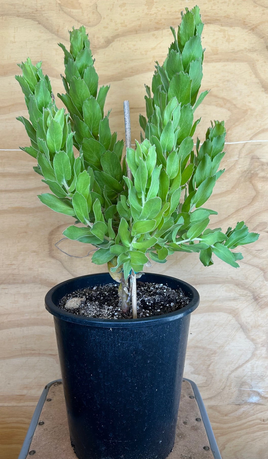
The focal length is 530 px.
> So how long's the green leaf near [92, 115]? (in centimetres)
6.6
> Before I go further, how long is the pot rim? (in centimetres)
24.8
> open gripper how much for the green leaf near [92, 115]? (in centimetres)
2.9
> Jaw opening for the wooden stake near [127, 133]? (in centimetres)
1.0
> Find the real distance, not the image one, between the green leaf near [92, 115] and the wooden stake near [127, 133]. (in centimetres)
7.1
